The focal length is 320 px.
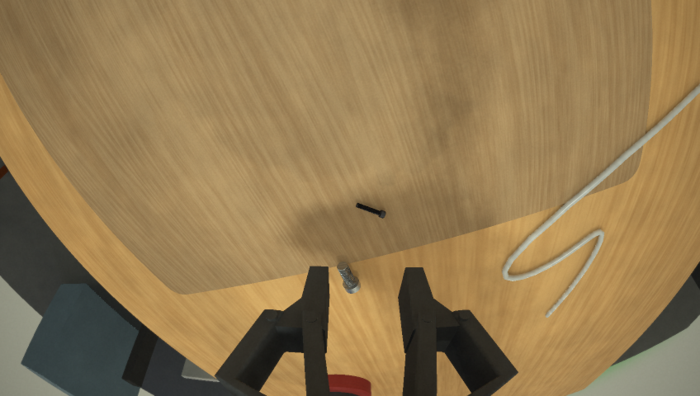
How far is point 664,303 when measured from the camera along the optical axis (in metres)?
0.31

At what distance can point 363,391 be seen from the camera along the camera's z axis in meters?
0.37

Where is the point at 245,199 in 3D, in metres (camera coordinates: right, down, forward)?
(-0.064, 0.001, 0.188)

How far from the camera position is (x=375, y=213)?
7.41 inches

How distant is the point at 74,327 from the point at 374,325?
248.3 cm

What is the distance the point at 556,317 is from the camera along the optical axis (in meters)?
0.29

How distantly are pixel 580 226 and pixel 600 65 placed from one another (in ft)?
0.41

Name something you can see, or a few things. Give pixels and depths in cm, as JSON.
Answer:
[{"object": "bolt", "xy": [372, 211], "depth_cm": 18.7}]

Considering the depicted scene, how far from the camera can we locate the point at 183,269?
23.7cm

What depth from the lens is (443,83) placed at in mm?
140

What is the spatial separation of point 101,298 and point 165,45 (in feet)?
8.78

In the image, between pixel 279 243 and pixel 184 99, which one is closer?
pixel 184 99

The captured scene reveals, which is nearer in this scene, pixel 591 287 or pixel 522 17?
pixel 522 17

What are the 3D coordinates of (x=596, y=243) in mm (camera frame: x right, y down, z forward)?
(205, 38, 209)

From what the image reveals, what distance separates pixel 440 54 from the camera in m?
0.13

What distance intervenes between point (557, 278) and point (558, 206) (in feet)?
0.31

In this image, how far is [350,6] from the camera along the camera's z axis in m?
0.12

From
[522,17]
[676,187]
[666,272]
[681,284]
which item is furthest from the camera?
[681,284]
